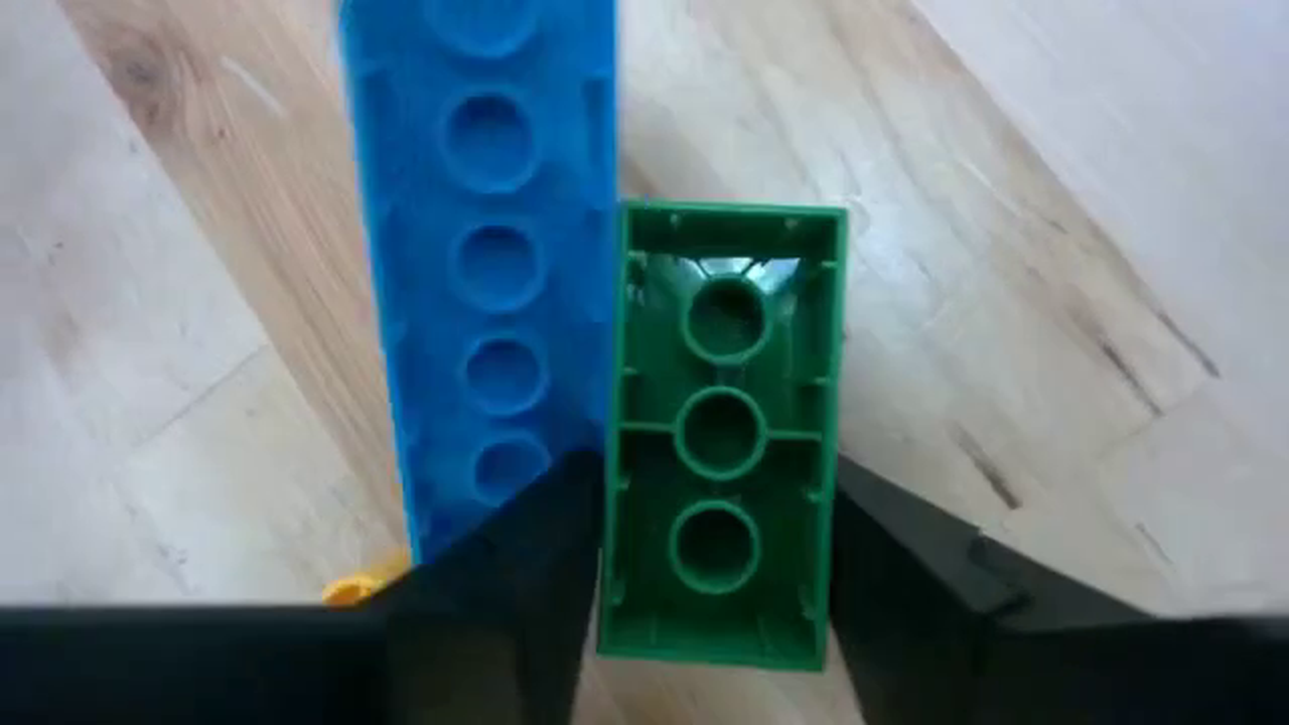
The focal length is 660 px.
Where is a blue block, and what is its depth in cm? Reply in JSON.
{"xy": [476, 73], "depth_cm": 8.0}
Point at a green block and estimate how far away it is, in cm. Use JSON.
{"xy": [732, 282], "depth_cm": 8.4}
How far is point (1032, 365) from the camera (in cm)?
9.9
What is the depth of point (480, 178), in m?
0.084
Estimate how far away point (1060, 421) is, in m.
0.099
